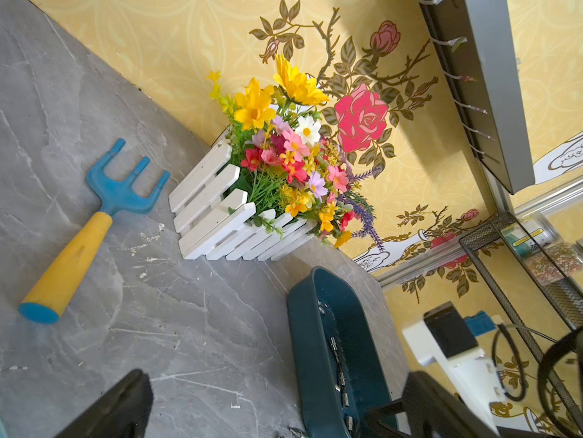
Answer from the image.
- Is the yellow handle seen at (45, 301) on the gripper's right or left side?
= left
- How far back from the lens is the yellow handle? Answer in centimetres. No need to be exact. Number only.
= 19
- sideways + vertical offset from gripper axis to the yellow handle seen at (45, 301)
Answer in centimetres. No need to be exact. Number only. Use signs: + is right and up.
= (-16, -4)
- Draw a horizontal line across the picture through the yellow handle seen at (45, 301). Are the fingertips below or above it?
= below
